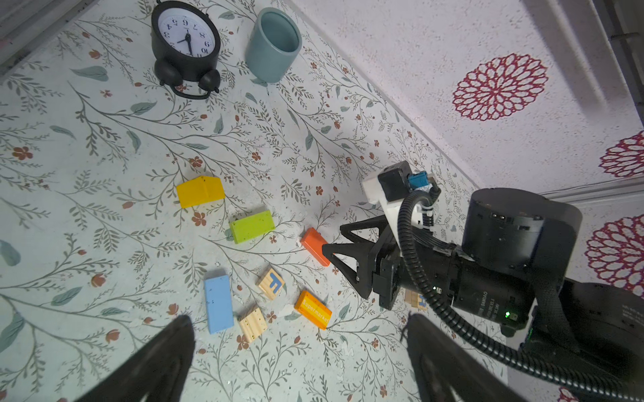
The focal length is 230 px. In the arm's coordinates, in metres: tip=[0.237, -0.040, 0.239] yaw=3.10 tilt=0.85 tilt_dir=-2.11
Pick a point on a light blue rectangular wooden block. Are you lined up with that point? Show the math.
Light blue rectangular wooden block: pixel (218, 285)
Going straight down, the gripper lands at: (214, 285)
Offset right in the image ≈ 0.005 m
Offset up in the image ≈ -0.001 m
Image right, in the arm's axes = (cos(yaw), sin(yaw)) = (cos(3.10), sin(3.10)) = (-0.999, 0.042)
Image up, in the arm's axes = (-sin(yaw), cos(yaw)) = (-0.042, -0.999)
Move = offset right * image right + offset up * image up = 0.005 * (-0.999, 0.042) + (-0.001) * (-0.042, -0.999) = (-0.005, 0.001) m
Goal = tip + move = (0.237, -0.040) + (-0.005, 0.001) = (0.232, -0.039) m
Distance to move = sqrt((-0.005)^2 + 0.001^2) = 0.005 m
Lined up (within 0.02 m)? 0.005 < 0.02, so yes
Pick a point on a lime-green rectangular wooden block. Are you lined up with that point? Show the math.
Lime-green rectangular wooden block: pixel (247, 228)
Going straight down, the gripper lands at: (214, 285)
Offset right in the image ≈ 0.037 m
Offset up in the image ≈ 0.069 m
Image right, in the arm's axes = (cos(yaw), sin(yaw)) = (cos(3.10), sin(3.10)) = (-0.999, 0.042)
Image up, in the arm's axes = (-sin(yaw), cos(yaw)) = (-0.042, -0.999)
Move = offset right * image right + offset up * image up = 0.037 * (-0.999, 0.042) + 0.069 * (-0.042, -0.999) = (-0.040, -0.067) m
Goal = tip + move = (0.237, -0.040) + (-0.040, -0.067) = (0.197, -0.107) m
Distance to move = sqrt((-0.040)^2 + (-0.067)^2) = 0.078 m
Lined up (within 0.02 m)? 0.078 >= 0.02, so no
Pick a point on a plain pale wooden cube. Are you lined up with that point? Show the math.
Plain pale wooden cube: pixel (253, 325)
Going straight down, the gripper lands at: (214, 285)
Offset right in the image ≈ 0.054 m
Offset up in the image ≈ -0.051 m
Image right, in the arm's axes = (cos(yaw), sin(yaw)) = (cos(3.10), sin(3.10)) = (-0.999, 0.042)
Image up, in the arm's axes = (-sin(yaw), cos(yaw)) = (-0.042, -0.999)
Move = offset right * image right + offset up * image up = 0.054 * (-0.999, 0.042) + (-0.051) * (-0.042, -0.999) = (-0.052, 0.053) m
Goal = tip + move = (0.237, -0.040) + (-0.052, 0.053) = (0.185, 0.013) m
Distance to move = sqrt((-0.052)^2 + 0.053^2) = 0.074 m
Lined up (within 0.02 m)? 0.074 >= 0.02, so no
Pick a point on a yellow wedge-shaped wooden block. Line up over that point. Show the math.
Yellow wedge-shaped wooden block: pixel (202, 190)
Going straight down, the gripper lands at: (214, 285)
Offset right in the image ≈ -0.027 m
Offset up in the image ≈ 0.109 m
Image right, in the arm's axes = (cos(yaw), sin(yaw)) = (cos(3.10), sin(3.10)) = (-0.999, 0.042)
Image up, in the arm's axes = (-sin(yaw), cos(yaw)) = (-0.042, -0.999)
Move = offset right * image right + offset up * image up = -0.027 * (-0.999, 0.042) + 0.109 * (-0.042, -0.999) = (0.022, -0.110) m
Goal = tip + move = (0.237, -0.040) + (0.022, -0.110) = (0.259, -0.150) m
Distance to move = sqrt(0.022^2 + (-0.110)^2) = 0.112 m
Lined up already (within 0.02 m)? 0.112 >= 0.02, so no
